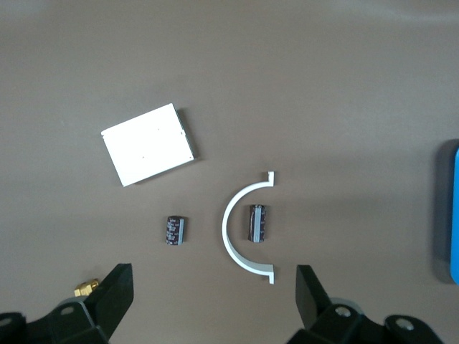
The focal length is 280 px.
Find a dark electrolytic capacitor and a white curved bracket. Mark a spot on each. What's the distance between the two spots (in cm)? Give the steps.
Dark electrolytic capacitor: pixel (257, 211), depth ~ 47.4 cm
White curved bracket: pixel (255, 268), depth ~ 49.4 cm
Gap in the image plane ~ 10.5 cm
Depth gap = 49.4 - 47.4 = 2.0 cm
Straight-line distance = sqrt(gap in the image plane**2 + depth gap**2) = sqrt(10.5**2 + 2.0**2) = 10.7 cm
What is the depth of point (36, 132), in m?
0.500
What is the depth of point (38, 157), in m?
0.504
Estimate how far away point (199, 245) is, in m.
0.514
